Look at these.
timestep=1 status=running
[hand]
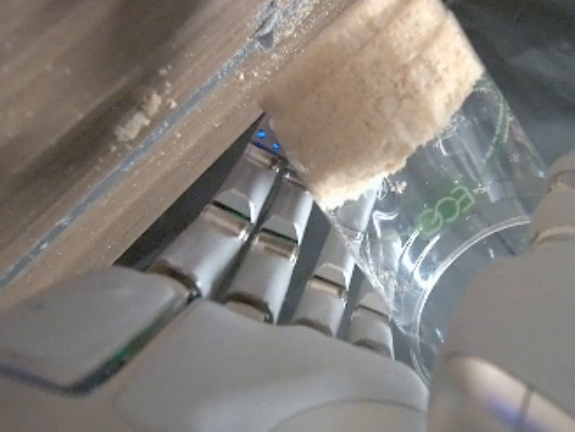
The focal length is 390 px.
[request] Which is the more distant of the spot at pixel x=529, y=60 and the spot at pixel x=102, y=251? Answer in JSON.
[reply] {"estimate": "spot at pixel x=529, y=60"}
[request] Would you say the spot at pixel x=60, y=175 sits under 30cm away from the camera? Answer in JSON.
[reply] {"estimate": true}
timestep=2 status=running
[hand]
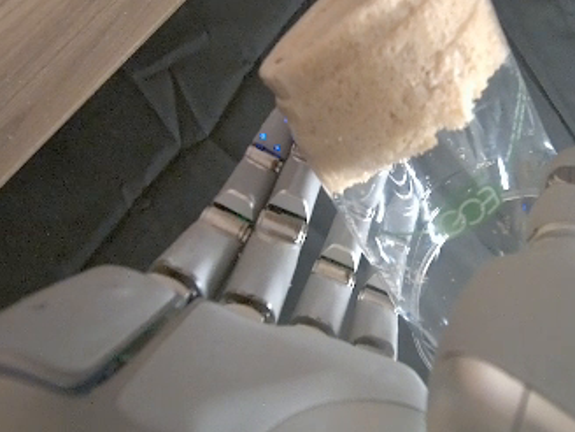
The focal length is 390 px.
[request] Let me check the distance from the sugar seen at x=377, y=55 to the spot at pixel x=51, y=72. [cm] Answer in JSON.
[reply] {"estimate_cm": 35.8}
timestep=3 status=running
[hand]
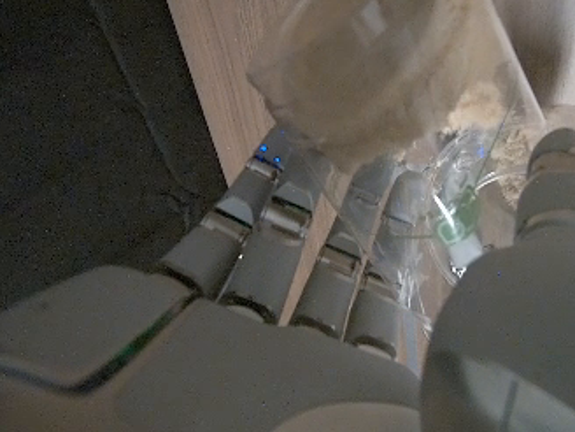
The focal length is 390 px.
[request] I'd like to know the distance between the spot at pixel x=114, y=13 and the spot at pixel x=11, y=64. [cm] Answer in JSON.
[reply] {"estimate_cm": 11.6}
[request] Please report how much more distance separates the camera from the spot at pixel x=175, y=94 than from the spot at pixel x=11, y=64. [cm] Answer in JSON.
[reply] {"estimate_cm": 13.2}
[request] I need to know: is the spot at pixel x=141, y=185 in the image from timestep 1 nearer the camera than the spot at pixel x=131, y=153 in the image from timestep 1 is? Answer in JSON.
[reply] {"estimate": false}
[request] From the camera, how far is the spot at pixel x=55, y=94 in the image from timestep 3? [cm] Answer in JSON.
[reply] {"estimate_cm": 41.6}
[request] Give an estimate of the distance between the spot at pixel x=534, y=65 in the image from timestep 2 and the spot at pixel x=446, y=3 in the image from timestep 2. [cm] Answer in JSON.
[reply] {"estimate_cm": 60.7}
